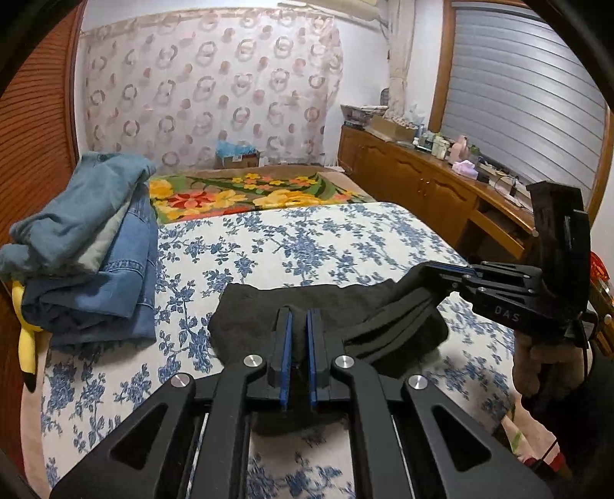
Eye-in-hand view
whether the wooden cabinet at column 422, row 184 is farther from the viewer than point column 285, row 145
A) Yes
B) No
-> B
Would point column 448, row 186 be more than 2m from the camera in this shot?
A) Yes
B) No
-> B
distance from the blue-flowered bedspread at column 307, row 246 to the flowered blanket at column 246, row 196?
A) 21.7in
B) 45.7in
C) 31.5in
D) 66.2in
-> C
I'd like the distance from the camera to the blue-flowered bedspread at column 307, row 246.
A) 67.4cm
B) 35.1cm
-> B
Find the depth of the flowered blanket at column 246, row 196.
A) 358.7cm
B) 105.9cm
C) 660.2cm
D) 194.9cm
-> B
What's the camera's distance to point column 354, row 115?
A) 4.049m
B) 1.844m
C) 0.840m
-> B
